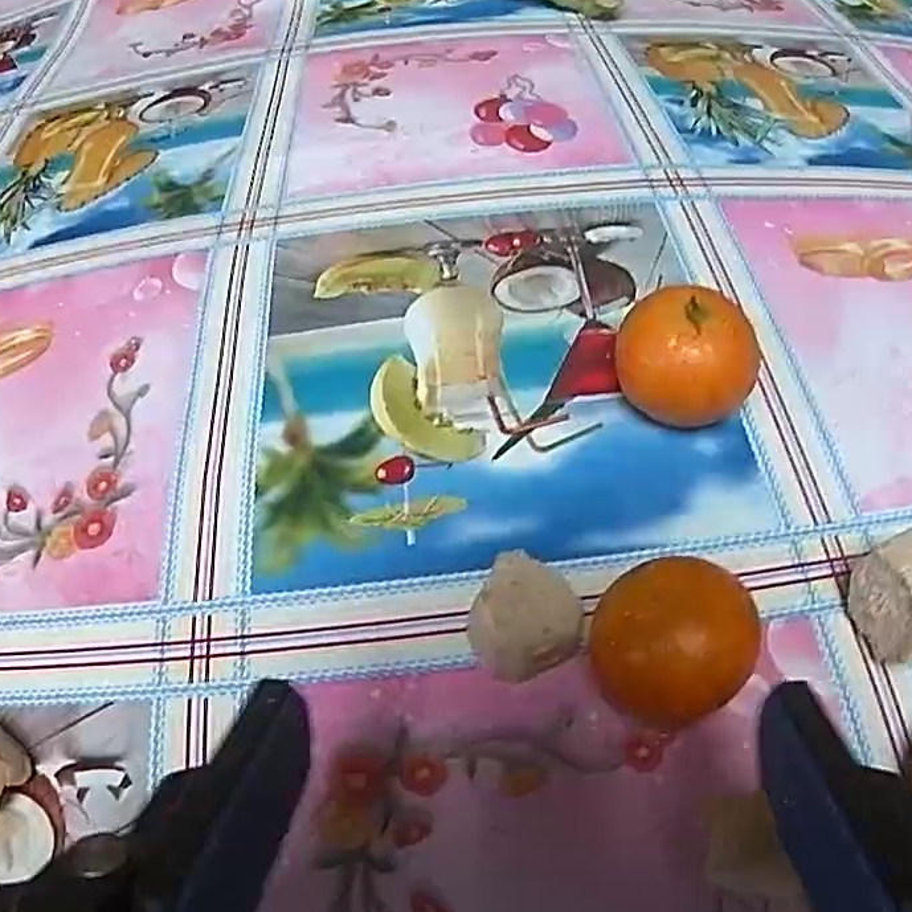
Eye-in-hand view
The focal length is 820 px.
* **the orange at (671, 637) width (real):** 1.3 inches
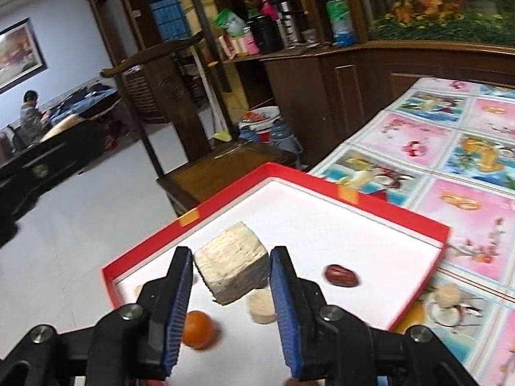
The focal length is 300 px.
* **the pale beige cube-like chunk at (233, 263) width (real):** 1.0 inches
